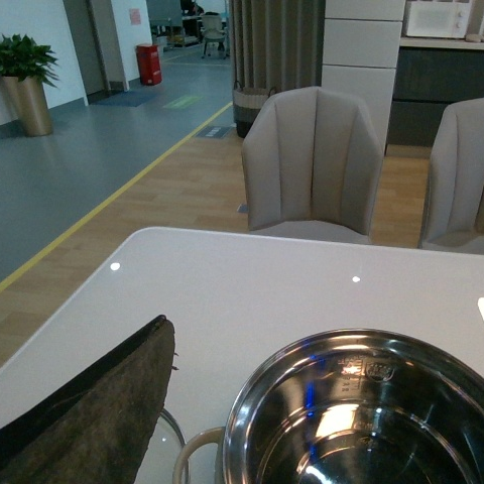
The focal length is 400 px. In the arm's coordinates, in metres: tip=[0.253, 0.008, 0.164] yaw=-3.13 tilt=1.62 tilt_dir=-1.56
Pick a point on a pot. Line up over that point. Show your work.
Pot: pixel (349, 405)
Where the gripper would land: below the picture
Gap right in the picture ≈ 0.048 m
Gap up in the picture ≈ 0.202 m
Picture right, in the arm's axes = (cos(yaw), sin(yaw)) = (cos(-3.13), sin(-3.13)) = (-1.000, -0.012)
Picture up, in the arm's axes = (-sin(yaw), cos(yaw)) = (0.012, -1.000)
Move = gap right · picture right + gap up · picture up = 0.048 · (-1.000, -0.012) + 0.202 · (0.012, -1.000) = (-0.046, -0.203) m
New position = tip + move = (0.253, 0.008) + (-0.046, -0.203) = (0.207, -0.195) m
Length of the move = √((-0.046)² + (-0.203)²) = 0.208 m
Lined up to begin with (within 0.02 m)? 0.208 ≥ 0.02, so no
